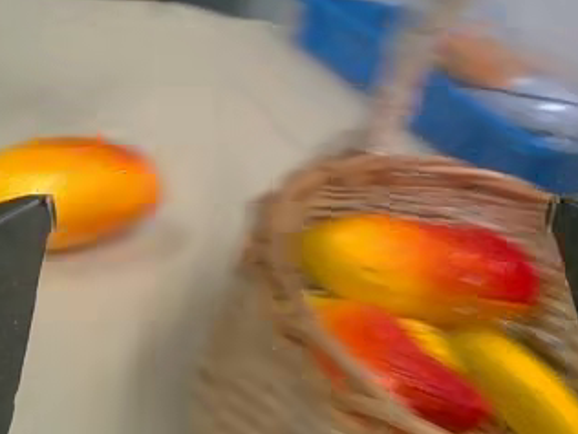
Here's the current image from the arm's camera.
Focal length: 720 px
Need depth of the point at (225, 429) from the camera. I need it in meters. 0.247 m
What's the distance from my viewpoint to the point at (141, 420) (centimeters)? 29.3 cm
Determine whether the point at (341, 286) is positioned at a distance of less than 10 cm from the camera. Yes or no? no
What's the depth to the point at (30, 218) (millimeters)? 91 mm
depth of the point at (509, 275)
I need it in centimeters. 32.9 cm
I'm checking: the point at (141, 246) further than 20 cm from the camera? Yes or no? yes
